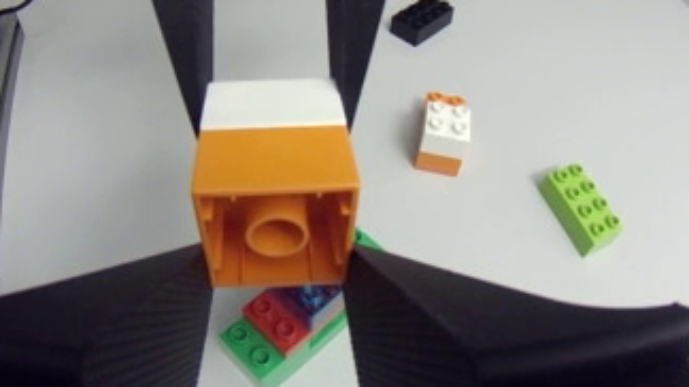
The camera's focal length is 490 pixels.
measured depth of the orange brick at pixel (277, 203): 0.096 metres.
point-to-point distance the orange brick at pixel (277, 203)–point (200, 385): 0.190 metres.
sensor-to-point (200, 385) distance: 0.242 metres.
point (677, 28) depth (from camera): 0.507 metres.
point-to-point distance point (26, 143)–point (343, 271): 0.343 metres.
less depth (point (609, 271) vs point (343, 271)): Point (343, 271).
